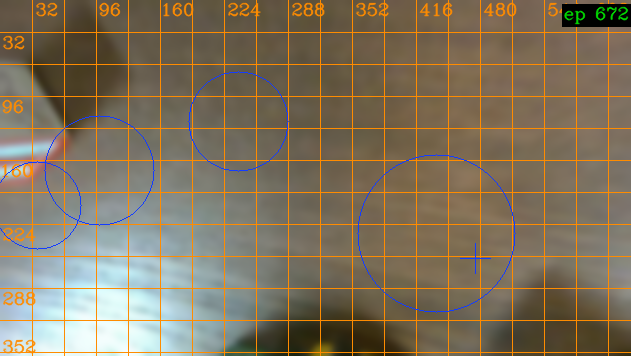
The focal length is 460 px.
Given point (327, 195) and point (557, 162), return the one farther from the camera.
Point (327, 195).
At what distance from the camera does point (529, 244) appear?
117 mm.
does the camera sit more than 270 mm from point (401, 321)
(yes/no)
No.
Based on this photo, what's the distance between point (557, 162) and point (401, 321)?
60 mm.
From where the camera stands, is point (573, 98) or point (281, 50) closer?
Point (573, 98).
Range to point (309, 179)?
134 mm.
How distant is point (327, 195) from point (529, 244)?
55 mm.
